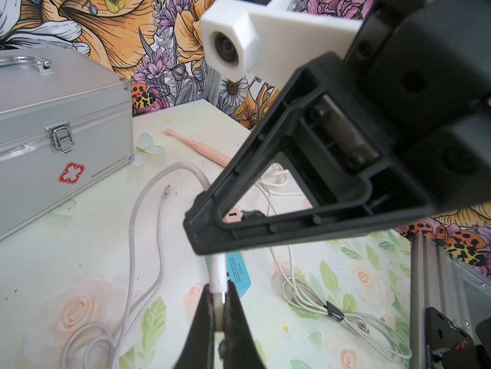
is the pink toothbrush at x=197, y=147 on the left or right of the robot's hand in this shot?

left

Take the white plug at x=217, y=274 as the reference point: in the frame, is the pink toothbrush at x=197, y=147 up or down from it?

up

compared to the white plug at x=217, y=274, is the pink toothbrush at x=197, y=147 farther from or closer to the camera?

farther

